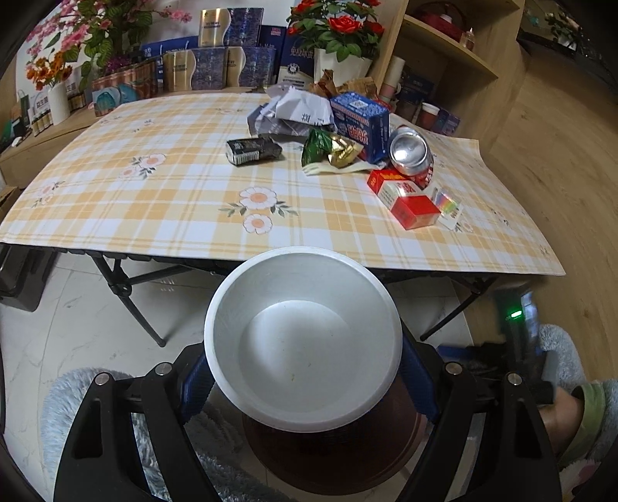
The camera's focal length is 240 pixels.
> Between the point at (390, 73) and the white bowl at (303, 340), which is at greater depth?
point at (390, 73)
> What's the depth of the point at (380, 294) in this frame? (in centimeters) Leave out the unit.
10.5
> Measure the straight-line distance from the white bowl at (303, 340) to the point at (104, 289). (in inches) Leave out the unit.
32.9
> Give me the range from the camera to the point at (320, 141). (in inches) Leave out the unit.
11.2
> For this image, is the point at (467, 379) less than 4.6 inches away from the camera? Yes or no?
Yes
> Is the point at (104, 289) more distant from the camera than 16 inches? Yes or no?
Yes
